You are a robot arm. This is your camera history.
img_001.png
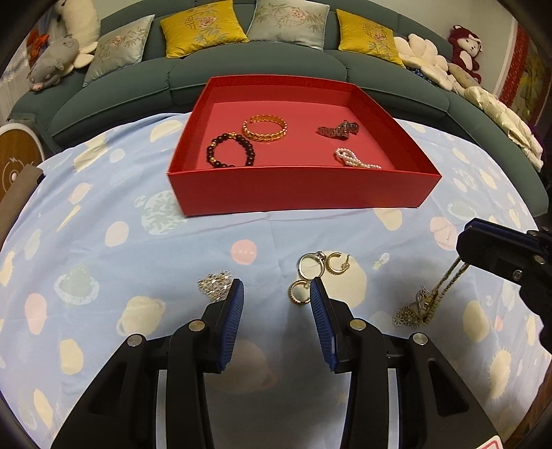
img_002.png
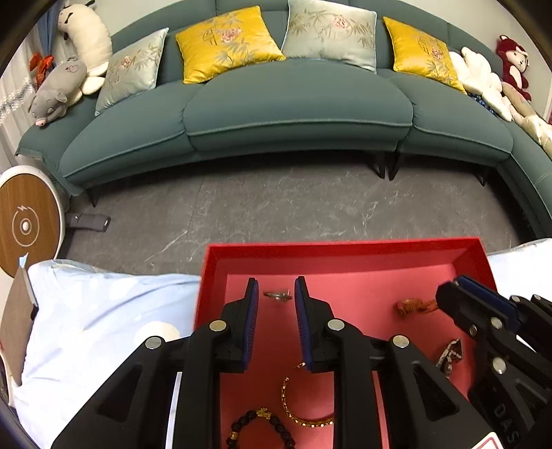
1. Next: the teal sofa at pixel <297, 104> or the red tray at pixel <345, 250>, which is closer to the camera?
the red tray
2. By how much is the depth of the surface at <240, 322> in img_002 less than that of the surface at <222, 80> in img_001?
178 millimetres
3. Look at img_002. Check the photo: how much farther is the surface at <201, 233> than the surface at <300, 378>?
about 564 millimetres
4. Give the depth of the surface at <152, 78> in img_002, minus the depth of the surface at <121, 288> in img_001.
504 millimetres
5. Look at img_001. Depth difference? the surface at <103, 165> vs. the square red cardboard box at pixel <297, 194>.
about 43 millimetres
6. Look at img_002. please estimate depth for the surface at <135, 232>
about 722 millimetres
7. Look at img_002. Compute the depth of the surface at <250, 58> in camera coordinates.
about 624 millimetres
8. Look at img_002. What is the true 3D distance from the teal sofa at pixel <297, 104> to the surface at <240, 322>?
about 558 millimetres
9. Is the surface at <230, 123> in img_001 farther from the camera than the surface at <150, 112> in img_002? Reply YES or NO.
NO
